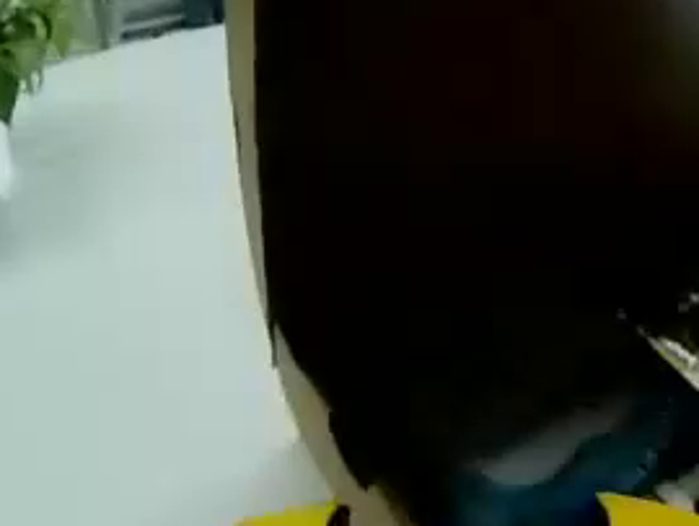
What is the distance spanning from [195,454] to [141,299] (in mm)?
135

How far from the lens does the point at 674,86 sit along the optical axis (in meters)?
0.218

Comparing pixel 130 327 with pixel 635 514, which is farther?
pixel 130 327

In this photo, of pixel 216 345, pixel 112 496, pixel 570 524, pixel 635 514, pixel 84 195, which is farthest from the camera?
pixel 84 195

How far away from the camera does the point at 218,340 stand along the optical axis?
0.320m

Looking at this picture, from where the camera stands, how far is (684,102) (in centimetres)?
23.1

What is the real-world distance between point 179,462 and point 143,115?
496mm

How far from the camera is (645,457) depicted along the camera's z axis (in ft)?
0.618

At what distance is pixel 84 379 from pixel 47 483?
0.237 ft

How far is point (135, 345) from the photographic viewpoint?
32.0 cm

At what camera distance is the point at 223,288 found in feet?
1.172

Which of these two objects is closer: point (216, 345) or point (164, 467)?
point (164, 467)

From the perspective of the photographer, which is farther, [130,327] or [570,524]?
[130,327]

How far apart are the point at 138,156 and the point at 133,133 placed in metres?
0.069

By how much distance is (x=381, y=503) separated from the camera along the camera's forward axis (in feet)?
0.479

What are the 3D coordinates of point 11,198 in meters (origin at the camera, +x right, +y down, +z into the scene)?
(-0.358, -0.064, 0.489)

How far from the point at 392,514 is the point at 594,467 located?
0.322 ft

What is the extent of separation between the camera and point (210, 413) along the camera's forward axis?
0.908 feet

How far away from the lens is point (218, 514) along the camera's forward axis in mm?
229

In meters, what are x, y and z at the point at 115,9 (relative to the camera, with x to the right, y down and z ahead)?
(-1.406, -1.396, 2.680)

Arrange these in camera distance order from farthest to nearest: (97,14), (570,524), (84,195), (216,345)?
(97,14)
(84,195)
(216,345)
(570,524)

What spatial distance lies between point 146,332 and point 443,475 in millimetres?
212

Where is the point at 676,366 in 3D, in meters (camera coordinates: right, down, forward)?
(0.133, 0.044, 0.193)
